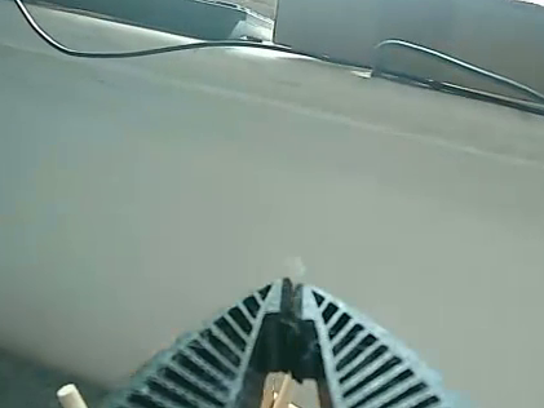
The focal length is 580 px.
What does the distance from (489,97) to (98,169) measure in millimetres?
271

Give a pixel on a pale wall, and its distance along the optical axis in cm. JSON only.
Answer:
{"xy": [291, 171], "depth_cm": 37.7}

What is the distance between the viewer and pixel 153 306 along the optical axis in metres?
0.443

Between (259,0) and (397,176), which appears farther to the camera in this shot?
(259,0)

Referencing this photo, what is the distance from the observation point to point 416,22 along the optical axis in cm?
30.8

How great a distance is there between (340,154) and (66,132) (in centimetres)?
20.0

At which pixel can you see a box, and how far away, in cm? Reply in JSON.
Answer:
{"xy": [445, 29], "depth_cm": 30.2}

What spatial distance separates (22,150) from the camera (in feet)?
1.461

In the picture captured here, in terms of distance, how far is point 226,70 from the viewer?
1.142 ft

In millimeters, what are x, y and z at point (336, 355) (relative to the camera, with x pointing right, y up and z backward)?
(12, -27, -105)

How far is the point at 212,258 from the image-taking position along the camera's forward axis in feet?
1.363

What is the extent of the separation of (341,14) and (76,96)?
19.8cm

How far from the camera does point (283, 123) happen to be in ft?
1.202

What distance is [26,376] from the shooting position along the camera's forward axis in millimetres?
477

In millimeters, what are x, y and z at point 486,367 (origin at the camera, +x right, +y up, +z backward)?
(138, -105, -368)

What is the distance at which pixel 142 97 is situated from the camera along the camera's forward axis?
398 millimetres

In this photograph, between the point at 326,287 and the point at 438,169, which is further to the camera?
the point at 326,287

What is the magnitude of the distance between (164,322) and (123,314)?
0.112 feet

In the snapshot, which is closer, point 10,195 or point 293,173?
point 293,173
